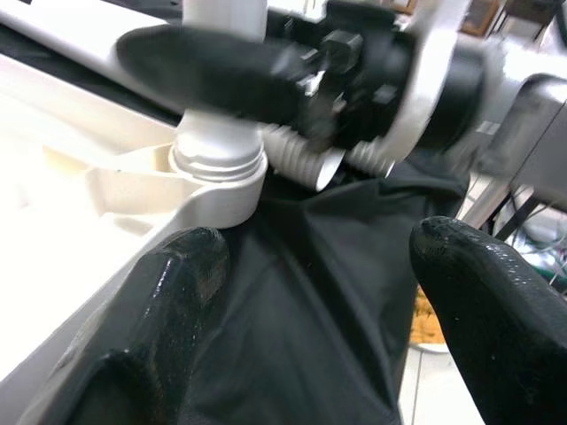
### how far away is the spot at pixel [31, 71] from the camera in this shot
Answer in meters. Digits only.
0.208

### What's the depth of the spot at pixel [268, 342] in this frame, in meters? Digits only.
0.146

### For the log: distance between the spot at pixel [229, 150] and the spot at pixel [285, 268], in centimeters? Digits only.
6.4

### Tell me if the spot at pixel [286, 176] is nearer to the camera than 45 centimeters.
Yes.

